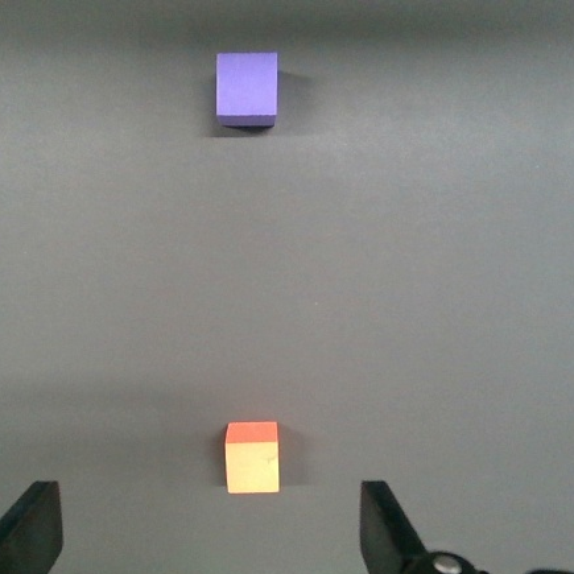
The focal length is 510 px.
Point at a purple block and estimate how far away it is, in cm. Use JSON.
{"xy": [247, 75], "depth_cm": 51.9}
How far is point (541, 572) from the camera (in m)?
0.109
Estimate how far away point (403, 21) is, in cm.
55.1
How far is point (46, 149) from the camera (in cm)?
59.4
